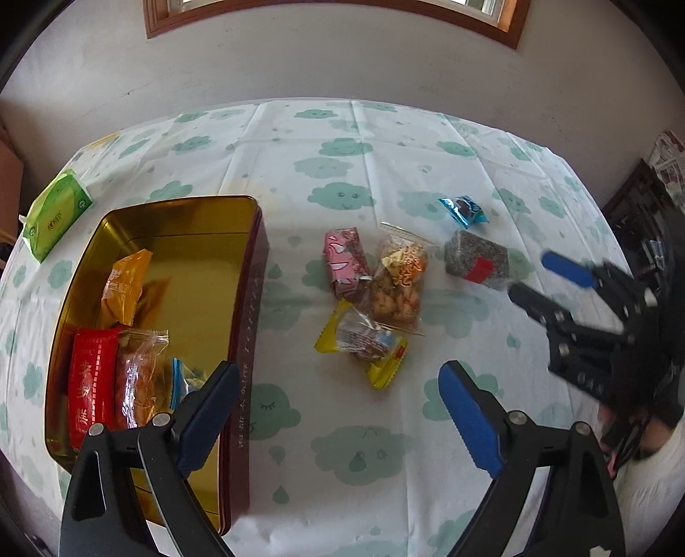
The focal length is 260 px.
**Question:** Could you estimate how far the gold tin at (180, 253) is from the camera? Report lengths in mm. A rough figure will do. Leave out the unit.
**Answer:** 216

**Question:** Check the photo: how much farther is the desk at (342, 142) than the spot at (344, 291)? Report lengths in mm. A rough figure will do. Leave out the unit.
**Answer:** 124

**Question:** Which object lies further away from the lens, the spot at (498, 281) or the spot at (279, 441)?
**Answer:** spot at (498, 281)

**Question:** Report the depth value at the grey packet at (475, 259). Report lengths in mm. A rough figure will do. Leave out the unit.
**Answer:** 206

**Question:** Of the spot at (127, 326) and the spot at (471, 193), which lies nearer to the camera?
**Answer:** spot at (127, 326)

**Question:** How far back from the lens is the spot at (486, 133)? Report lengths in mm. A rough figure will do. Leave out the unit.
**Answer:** 401

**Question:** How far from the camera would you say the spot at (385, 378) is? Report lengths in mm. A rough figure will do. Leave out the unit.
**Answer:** 171

